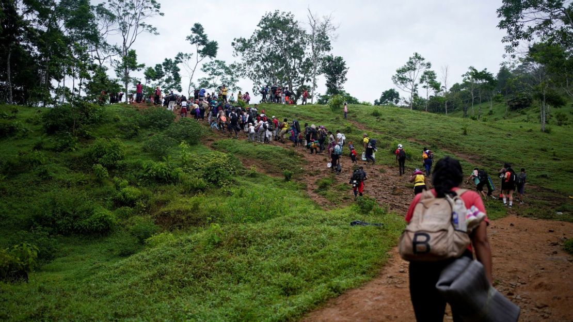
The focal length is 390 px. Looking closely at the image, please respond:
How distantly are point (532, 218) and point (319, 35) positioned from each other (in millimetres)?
34424

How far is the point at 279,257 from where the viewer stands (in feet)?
26.3

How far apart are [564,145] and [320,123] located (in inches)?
618

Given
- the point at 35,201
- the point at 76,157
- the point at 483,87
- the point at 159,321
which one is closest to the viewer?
the point at 159,321

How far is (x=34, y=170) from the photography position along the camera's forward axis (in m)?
15.2

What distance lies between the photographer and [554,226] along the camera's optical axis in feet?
35.8

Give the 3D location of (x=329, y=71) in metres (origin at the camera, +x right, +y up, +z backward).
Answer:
(4.76, 10.01, -43.81)

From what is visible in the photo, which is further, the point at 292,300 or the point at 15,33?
the point at 15,33

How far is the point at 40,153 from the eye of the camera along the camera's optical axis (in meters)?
16.1

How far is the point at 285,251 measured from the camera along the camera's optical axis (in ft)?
27.4

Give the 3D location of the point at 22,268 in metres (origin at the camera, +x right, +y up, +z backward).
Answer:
(-6.19, -2.52, -9.20)

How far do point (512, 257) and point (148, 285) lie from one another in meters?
7.16

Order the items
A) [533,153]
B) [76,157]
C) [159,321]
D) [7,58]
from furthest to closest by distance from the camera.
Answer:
[7,58]
[533,153]
[76,157]
[159,321]

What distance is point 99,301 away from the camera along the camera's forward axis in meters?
7.22

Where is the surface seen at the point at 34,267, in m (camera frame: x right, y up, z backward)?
(-6.36, -2.69, -9.89)

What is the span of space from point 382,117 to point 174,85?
2231 centimetres

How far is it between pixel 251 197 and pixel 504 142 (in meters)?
19.4

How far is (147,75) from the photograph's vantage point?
34.7m

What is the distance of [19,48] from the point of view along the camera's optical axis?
96.1 feet

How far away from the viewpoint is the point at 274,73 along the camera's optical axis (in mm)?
44000

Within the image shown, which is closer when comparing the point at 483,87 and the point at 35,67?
the point at 35,67

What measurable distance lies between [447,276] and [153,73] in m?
31.2
